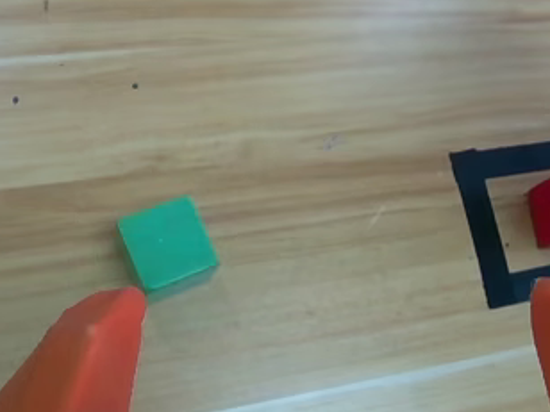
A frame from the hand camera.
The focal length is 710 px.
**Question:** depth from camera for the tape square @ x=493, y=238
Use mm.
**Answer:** Roughly 445 millimeters from the viewpoint.

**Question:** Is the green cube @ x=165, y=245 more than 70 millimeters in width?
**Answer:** no

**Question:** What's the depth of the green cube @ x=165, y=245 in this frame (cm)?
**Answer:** The green cube @ x=165, y=245 sits about 35.4 centimeters away.

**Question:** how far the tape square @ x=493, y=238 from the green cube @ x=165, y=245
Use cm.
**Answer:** About 21.2 centimeters apart.

